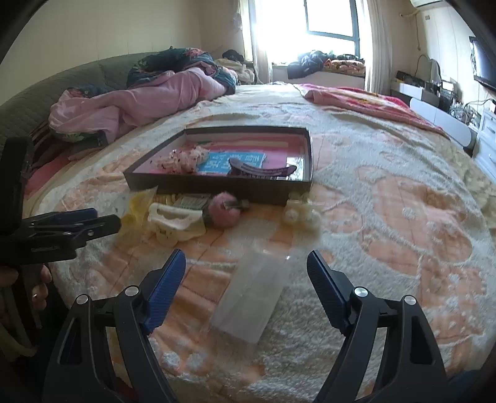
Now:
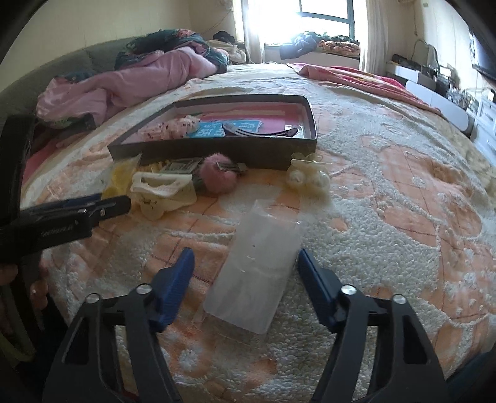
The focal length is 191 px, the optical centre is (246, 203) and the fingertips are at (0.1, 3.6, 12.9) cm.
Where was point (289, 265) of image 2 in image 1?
[278, 291]
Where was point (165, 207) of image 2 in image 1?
[178, 238]
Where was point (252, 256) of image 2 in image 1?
[249, 284]
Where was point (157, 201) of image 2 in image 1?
[172, 232]
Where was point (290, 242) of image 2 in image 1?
[280, 273]
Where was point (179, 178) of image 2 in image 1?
[191, 214]
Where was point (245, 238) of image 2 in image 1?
[245, 269]
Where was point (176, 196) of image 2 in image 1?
[188, 228]
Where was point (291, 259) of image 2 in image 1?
[280, 286]
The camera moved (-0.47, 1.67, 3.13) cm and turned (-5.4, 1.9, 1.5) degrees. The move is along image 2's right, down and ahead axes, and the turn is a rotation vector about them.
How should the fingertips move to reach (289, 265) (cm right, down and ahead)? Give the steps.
Match in image 1: (278, 291)
Lens distortion: too large to triangulate
Depth ≈ 11.2 cm
Right of the camera ≈ 2.7 cm
Down from the camera ≈ 3.8 cm
From the fingertips = (right, down, depth) - fingertips = (2.7, 3.8, 11.2) - (0.1, 3.6, 12.9) = (2.6, 0.2, -1.7) cm
Between the fingers? maybe
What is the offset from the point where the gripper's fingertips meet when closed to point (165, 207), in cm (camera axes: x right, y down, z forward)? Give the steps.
Match in image 1: (178, 238)
Lens distortion: too large to triangulate
Depth ≈ 15.8 cm
Right of the camera ≈ -7.1 cm
Down from the camera ≈ 0.4 cm
From the fingertips = (right, down, depth) - fingertips = (-7.1, 0.4, 15.8) - (0.1, 3.6, 12.9) = (-7.2, -3.2, 2.9) cm
Between the fingers? no
